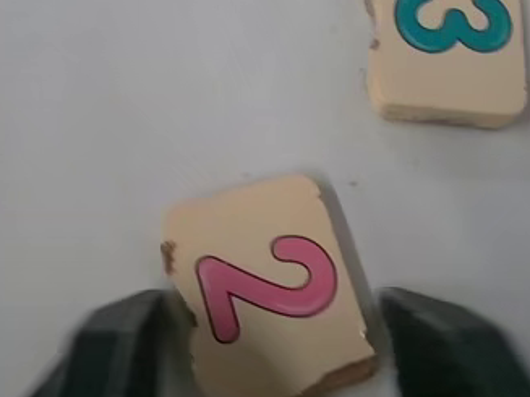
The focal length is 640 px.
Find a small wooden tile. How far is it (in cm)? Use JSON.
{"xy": [250, 251], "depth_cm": 10.2}
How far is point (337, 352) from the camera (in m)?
0.097
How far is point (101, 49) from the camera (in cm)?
11.4
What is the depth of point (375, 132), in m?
0.109
